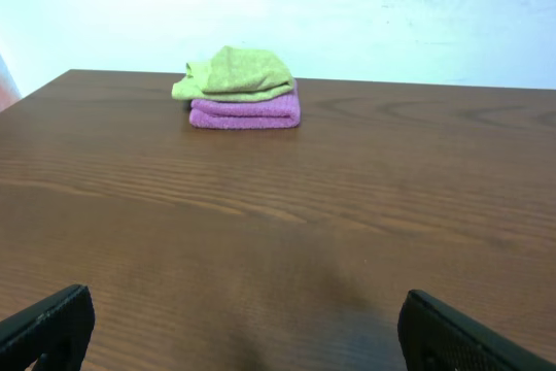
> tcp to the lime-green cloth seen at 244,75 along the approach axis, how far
42.0 cm ahead.
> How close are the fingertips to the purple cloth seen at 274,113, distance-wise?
38.8 cm away.
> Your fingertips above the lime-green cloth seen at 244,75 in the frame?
No.
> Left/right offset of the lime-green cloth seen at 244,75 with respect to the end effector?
About 0.1 cm to the right.
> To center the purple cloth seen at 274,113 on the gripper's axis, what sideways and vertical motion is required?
Shift 4.2 cm to the right and 4.1 cm down.
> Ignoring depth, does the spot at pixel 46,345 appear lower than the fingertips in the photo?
Yes.
